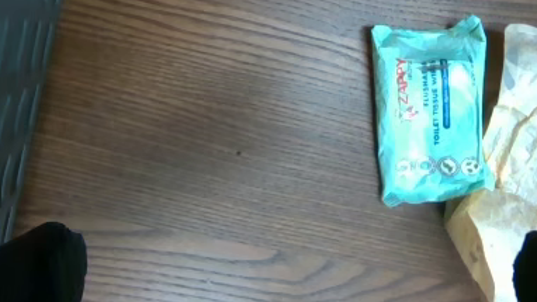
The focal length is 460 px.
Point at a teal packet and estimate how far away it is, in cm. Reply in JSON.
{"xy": [429, 61], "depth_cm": 30.6}
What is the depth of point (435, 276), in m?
0.349
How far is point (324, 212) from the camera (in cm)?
33.4
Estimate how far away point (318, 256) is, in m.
0.337
